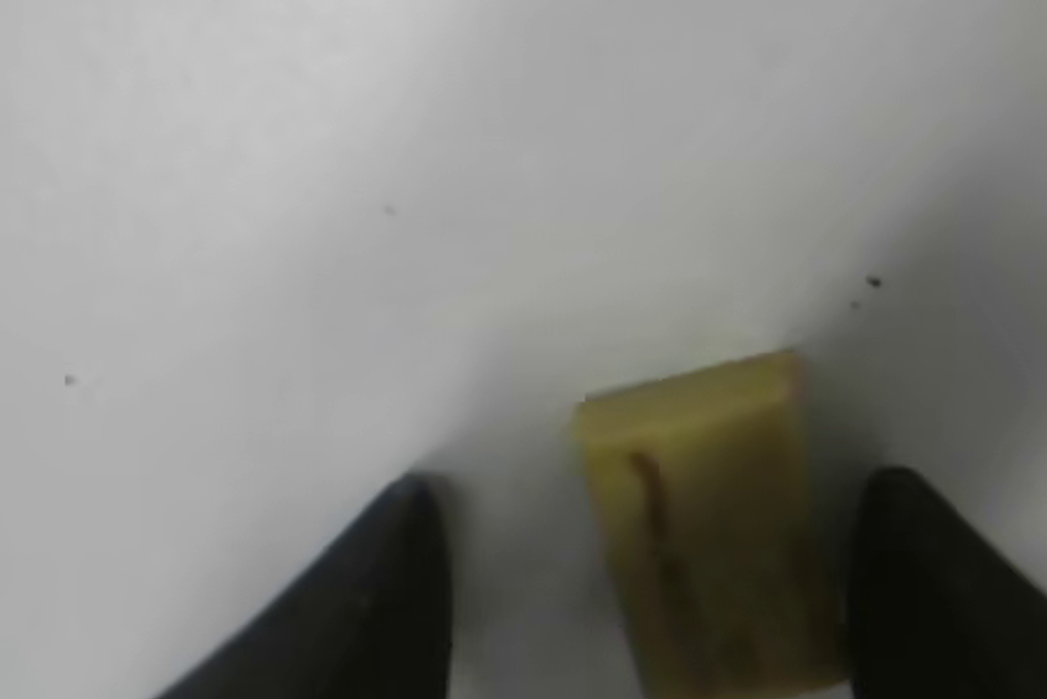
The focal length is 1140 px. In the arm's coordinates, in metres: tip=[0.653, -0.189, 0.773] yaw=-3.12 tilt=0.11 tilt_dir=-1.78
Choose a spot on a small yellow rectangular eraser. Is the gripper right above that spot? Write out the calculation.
Small yellow rectangular eraser: at (706, 535)
Going straight down, the gripper lands at: (653, 560)
Error right in the picture: about 0.004 m
Error up in the picture: about 0.009 m
Picture right, in the arm's axes = (cos(yaw), sin(yaw)) = (cos(-3.12), sin(-3.12)) = (-1.000, -0.022)
Picture up, in the arm's axes = (-sin(yaw), cos(yaw)) = (0.022, -1.000)
Move = error right * picture right + error up * picture up = 0.004 * (-1.000, -0.022) + 0.009 * (0.022, -1.000) = (-0.004, -0.009) m
Target = tip + move = (0.653, -0.189) + (-0.004, -0.009) = (0.649, -0.198) m
Length of the move = sqrt((-0.004)^2 + (-0.009)^2) = 0.010 m
Lined up (within 0.02 m)? 0.010 < 0.02, so yes
